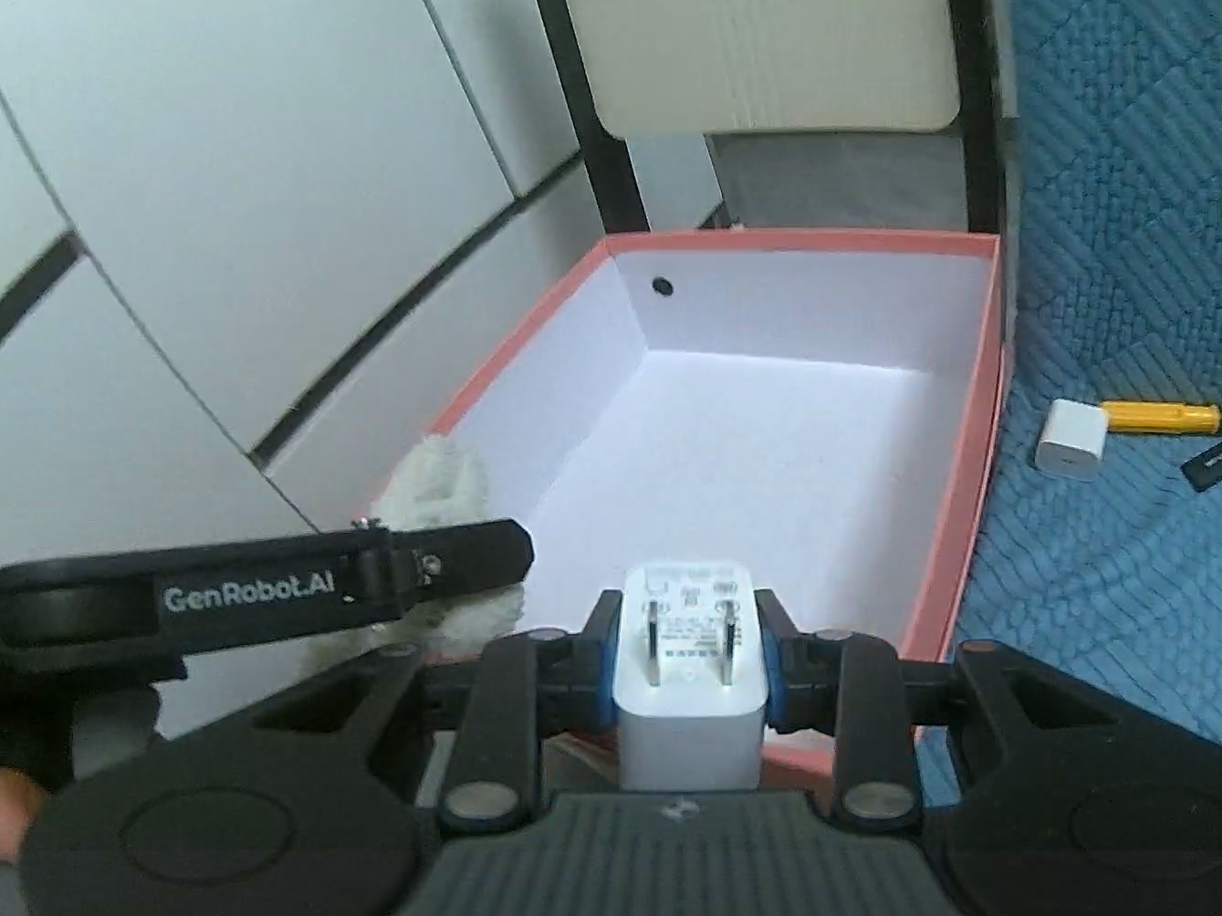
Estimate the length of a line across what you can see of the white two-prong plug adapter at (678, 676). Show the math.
Physical span ~ 2.3 cm
Edge pixels: (613, 677), (765, 675)
Apparent span = sqrt((765 - 613)**2 + (677 - 675)**2) = 152 px
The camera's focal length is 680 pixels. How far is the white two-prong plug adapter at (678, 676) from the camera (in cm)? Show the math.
Depth = focal length * physical span / apparent span = 680 * 2.3 / 152 = 10.3 cm
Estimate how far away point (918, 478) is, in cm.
41.1
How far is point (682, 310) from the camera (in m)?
0.544
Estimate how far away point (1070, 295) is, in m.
0.370
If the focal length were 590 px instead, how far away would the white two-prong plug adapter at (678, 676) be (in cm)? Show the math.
Depth = focal length * physical span / apparent span = 590 * 2.3 / 152 = 8.9 cm
